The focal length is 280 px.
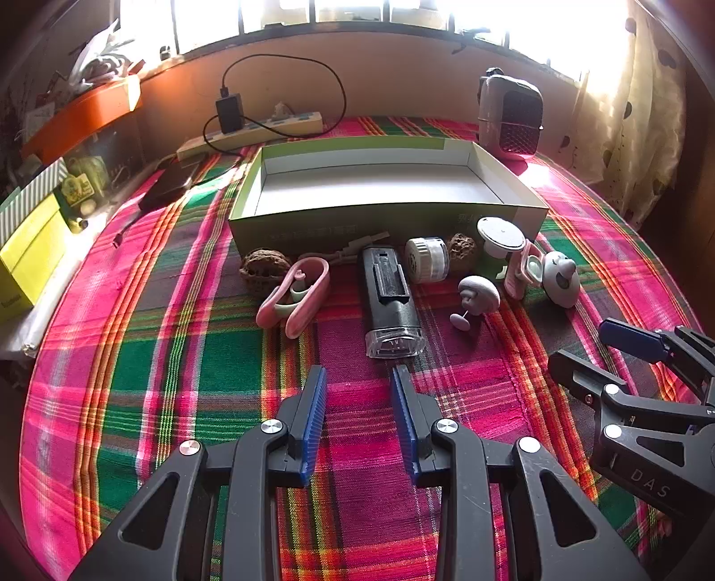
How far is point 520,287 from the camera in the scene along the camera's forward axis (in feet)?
0.521

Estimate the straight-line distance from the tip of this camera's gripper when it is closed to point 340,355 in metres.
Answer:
0.014

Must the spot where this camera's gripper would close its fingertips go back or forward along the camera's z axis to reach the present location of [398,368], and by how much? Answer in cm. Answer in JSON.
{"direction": "back", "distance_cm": 2.1}

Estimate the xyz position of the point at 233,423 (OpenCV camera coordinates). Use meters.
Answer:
(-0.059, 0.057, 0.113)

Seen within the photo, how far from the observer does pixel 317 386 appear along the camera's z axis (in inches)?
4.02

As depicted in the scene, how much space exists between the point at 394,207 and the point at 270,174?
177 millimetres

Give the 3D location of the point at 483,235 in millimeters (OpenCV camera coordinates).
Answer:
(77, -41, 152)

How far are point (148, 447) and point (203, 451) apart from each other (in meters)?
0.081

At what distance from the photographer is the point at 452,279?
0.170 metres

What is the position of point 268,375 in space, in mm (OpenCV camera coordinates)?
(-44, 36, 129)

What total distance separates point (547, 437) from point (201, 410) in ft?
0.577

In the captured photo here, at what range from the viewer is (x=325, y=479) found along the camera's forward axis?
98 mm

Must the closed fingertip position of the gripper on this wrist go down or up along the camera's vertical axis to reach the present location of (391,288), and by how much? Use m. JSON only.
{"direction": "up", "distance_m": 0.042}

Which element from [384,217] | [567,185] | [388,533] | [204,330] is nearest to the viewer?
[388,533]

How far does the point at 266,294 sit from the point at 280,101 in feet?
1.586

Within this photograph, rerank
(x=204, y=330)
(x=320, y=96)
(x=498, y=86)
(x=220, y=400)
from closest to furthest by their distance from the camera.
(x=220, y=400)
(x=204, y=330)
(x=498, y=86)
(x=320, y=96)

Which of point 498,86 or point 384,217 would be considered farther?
point 498,86

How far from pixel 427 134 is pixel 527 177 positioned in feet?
0.612

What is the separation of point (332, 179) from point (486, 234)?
0.166 metres

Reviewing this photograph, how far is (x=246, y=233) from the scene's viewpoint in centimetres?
16.3

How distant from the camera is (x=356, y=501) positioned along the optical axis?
0.092 m

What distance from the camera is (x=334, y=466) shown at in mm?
102

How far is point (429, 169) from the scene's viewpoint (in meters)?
0.274

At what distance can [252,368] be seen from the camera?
13.2 centimetres

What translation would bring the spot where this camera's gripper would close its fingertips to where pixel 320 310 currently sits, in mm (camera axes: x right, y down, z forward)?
(-20, -31, 24)

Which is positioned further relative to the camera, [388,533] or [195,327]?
[195,327]
